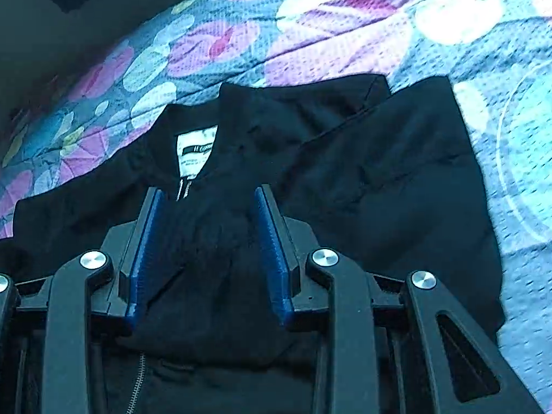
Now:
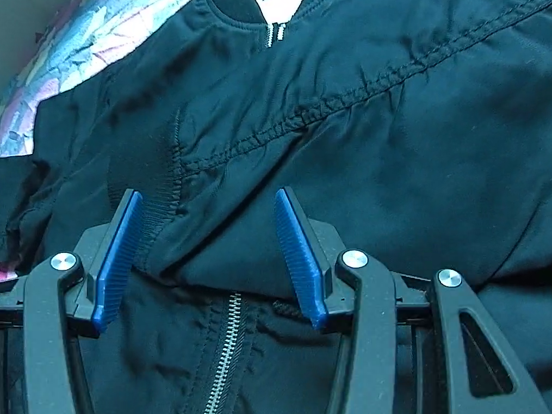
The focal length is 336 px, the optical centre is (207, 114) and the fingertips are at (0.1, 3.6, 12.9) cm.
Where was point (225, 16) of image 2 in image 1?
[155, 164]
